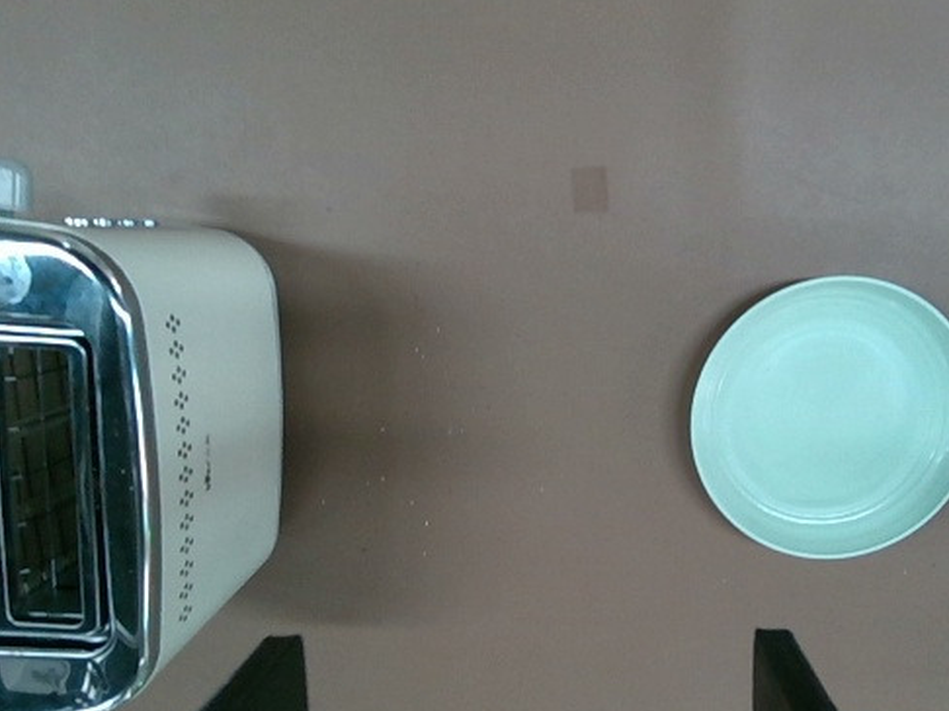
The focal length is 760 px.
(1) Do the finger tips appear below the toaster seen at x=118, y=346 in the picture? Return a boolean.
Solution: True.
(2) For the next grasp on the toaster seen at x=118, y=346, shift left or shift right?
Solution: Easy: left.
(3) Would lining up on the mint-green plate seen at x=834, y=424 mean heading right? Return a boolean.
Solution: True
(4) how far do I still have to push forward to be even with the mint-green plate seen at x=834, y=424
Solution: It's 14.6 in.
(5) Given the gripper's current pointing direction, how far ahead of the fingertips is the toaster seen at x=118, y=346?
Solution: 7.3 in along the approach axis.
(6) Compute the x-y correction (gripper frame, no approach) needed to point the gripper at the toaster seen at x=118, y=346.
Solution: You'd move 8.0 in to the left and 2.1 in up.
